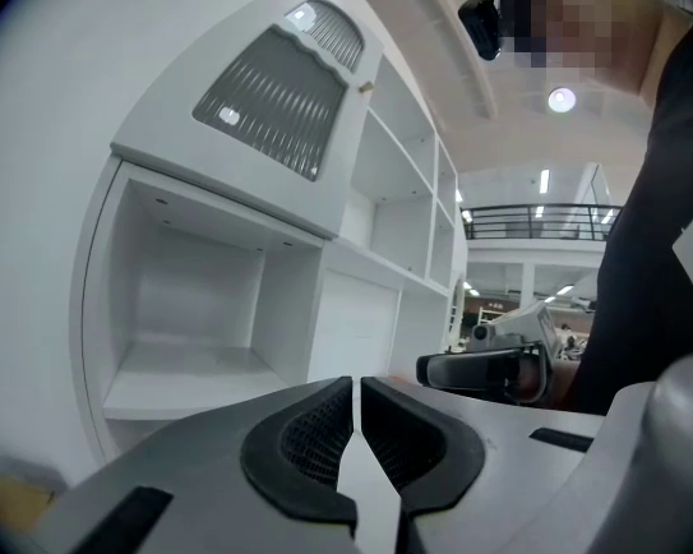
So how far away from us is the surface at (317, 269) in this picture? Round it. 29 cm
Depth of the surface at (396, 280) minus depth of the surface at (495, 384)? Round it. 47 cm
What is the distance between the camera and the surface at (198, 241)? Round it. 35 cm
